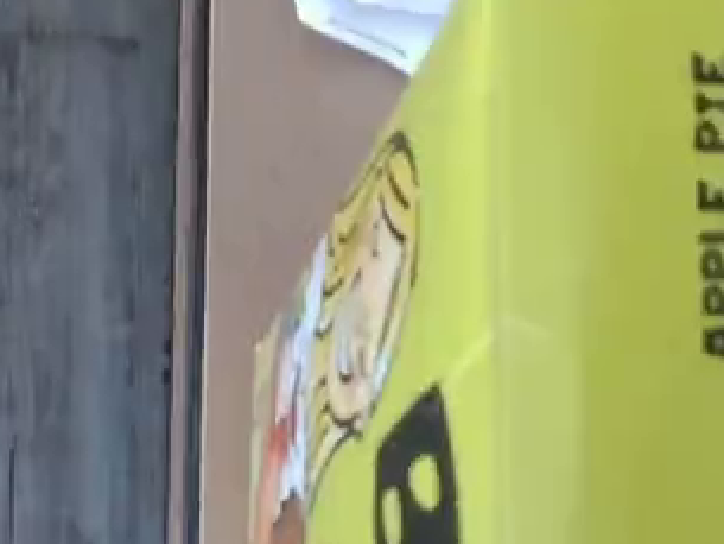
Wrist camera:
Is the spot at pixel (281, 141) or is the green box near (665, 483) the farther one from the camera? The spot at pixel (281, 141).
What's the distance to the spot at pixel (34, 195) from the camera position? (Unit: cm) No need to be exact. Approximately 104 cm.
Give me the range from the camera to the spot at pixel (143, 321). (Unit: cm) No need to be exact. Approximately 102 cm.
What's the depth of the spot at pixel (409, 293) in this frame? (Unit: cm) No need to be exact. Approximately 15 cm.
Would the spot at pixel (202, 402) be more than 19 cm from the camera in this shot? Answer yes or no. Yes.
